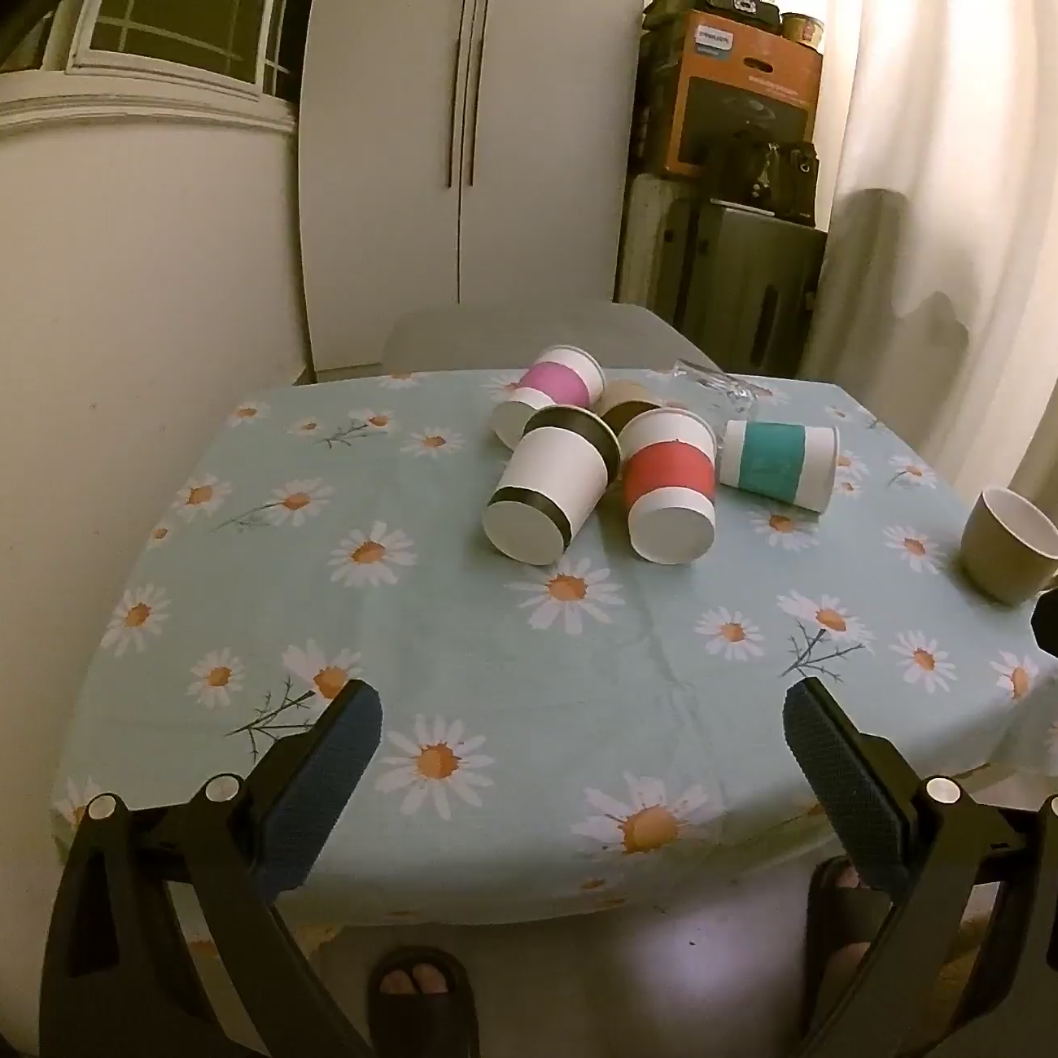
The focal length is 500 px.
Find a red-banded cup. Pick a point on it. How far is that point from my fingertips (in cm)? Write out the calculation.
Where the fingertips would meet: pixel (587, 676), depth: about 13.1 cm
Red-banded cup: pixel (666, 446), depth: about 32.5 cm
Ahead = object depth - fingertip depth = 32.5 - 13.1 = 19.4 cm
Right of the fingertips: about 5.2 cm
Down from the fingertips: about -10.0 cm
Straight-line distance = sqrt(ahead^2 + right^2 + down^2) = sqrt(19.4^2 + 5.2^2 + (-10.0)^2) = 22.4 cm
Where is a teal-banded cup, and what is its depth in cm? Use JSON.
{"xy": [784, 461], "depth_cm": 36.1}
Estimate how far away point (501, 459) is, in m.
0.410
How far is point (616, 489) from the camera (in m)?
0.385
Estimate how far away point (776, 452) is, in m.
0.364
